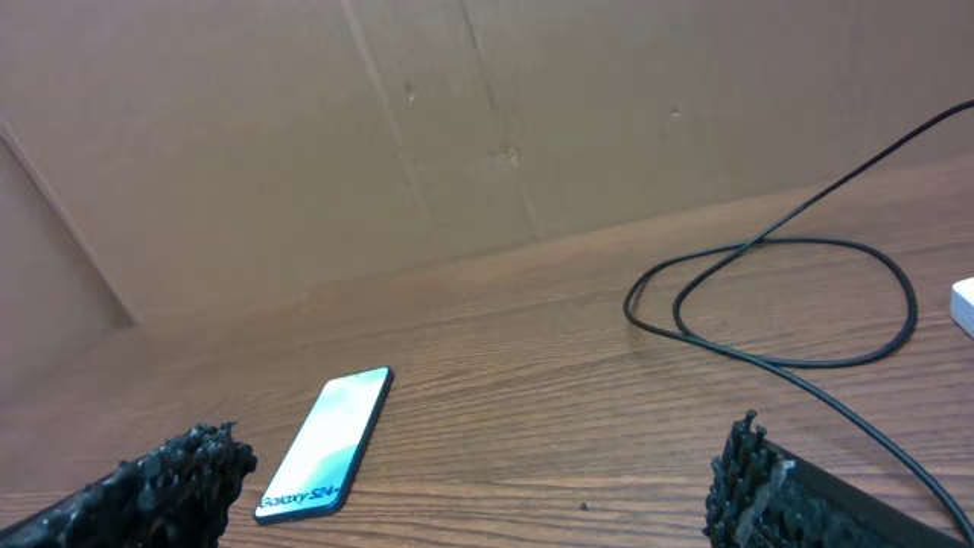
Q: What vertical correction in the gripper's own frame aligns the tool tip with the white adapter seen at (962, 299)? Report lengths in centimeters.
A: It's 6.8cm down in the gripper's frame.
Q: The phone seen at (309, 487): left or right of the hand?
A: Should be left.
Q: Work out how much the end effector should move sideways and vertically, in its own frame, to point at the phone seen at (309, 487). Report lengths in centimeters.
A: It's 13.1cm left and 23.1cm down.
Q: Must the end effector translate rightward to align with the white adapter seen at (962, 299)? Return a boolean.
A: true
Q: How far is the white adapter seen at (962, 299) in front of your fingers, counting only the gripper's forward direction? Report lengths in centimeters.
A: 19.6cm ahead.
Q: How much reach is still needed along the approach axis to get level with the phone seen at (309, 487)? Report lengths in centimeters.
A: 19.6cm along the approach axis.
